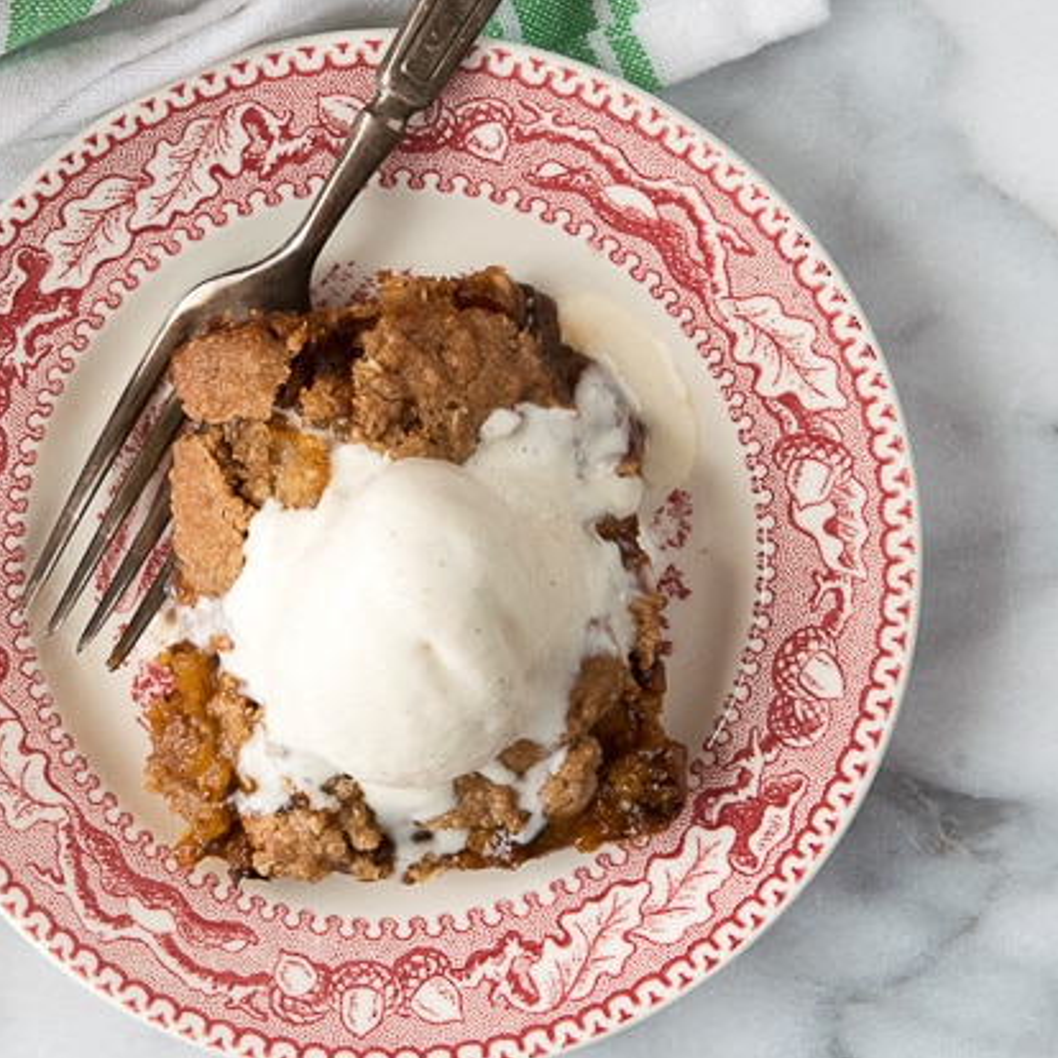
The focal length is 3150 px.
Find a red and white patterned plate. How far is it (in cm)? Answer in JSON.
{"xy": [727, 558], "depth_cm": 49.1}
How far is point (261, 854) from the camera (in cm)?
47.8
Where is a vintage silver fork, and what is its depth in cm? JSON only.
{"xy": [399, 90], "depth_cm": 47.8}
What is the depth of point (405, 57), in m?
0.478
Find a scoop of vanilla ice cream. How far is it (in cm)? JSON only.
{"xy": [435, 596], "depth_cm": 46.3}
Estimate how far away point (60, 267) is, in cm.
48.8
